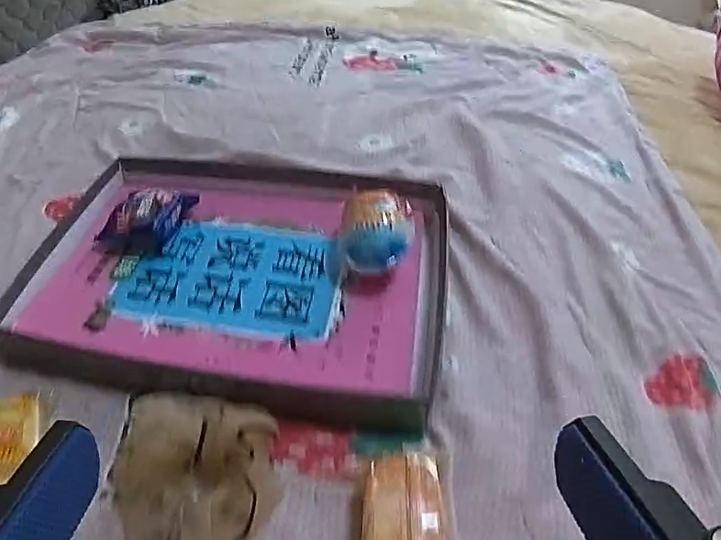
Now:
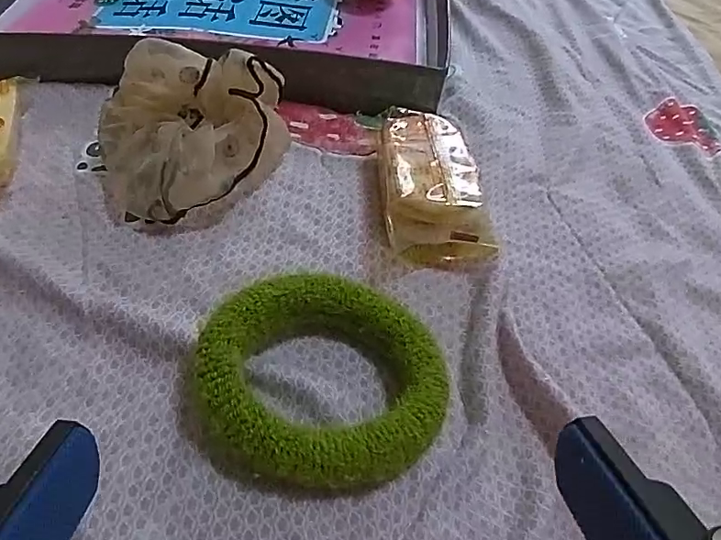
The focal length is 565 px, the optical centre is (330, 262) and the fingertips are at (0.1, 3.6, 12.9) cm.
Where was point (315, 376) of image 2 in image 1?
out of view
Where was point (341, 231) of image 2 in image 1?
out of view
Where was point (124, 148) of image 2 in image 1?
[136, 501]
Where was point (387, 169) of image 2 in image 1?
[367, 520]
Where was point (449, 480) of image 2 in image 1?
out of view
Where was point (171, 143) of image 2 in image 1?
[174, 513]
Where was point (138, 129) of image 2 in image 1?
[144, 491]
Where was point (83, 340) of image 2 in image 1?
out of view
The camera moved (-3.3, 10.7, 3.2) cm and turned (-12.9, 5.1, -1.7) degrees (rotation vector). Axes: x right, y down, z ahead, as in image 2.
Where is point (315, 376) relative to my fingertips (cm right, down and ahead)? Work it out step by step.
Same point in image 1: out of view, so can't triangulate
Estimated depth ≈ 18.2 cm
Right of the camera = (x - centre x) · depth / focal length = (315 - 330) · 18.2 / 565 = -0.5 cm
Down from the camera = (y - centre y) · depth / focal length = (376 - 262) · 18.2 / 565 = 3.7 cm
From the fingertips = (right, down, depth) - fingertips = (-0.5, 3.7, 18.2) - (0.1, 3.6, 12.9) = (-0.6, 0.1, 5.3) cm
Would the fingertips close on that exact spot? no
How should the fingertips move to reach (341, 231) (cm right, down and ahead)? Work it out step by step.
Same point in image 1: out of view, so can't triangulate
Estimated depth ≈ 22.7 cm
Right of the camera = (x - centre x) · depth / focal length = (341 - 330) · 22.7 / 565 = 0.4 cm
Down from the camera = (y - centre y) · depth / focal length = (231 - 262) · 22.7 / 565 = -1.2 cm
From the fingertips = (right, down, depth) - fingertips = (0.4, -1.2, 22.7) - (0.1, 3.6, 12.9) = (0.3, -4.8, 9.8) cm
Would the fingertips close on that exact spot? no
